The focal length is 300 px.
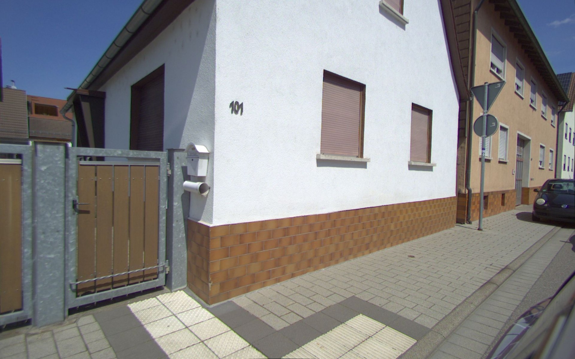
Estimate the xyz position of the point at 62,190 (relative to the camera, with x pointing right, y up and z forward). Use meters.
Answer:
(-2.06, -0.13, 2.77)

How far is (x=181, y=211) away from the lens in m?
3.54

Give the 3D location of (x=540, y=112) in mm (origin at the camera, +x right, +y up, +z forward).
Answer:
(14111, 3382, 16348)

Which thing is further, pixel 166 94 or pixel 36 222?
pixel 166 94

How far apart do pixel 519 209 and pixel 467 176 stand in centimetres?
596

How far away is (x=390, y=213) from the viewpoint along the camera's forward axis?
5.64 metres

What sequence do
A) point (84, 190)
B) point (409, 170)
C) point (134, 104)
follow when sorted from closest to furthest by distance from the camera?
point (84, 190)
point (134, 104)
point (409, 170)

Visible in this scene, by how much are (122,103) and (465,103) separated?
29.5ft

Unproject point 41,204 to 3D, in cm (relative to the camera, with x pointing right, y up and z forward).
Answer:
(-217, -24, 266)

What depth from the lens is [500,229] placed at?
26.5 feet

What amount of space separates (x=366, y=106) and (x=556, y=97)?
23.2m

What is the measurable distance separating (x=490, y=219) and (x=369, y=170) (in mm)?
6787

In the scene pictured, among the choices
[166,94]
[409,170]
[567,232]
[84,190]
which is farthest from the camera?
[567,232]

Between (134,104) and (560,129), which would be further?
(560,129)

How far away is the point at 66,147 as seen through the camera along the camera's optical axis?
2.79 meters

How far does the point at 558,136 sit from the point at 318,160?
85.0ft

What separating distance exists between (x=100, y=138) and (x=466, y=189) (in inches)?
394

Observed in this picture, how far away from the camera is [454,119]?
783 centimetres

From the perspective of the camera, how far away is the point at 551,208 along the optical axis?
9.28 m

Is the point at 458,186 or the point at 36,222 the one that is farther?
the point at 458,186

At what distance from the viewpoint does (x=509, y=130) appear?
474 inches

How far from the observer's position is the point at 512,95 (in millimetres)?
12075

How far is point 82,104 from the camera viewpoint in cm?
695
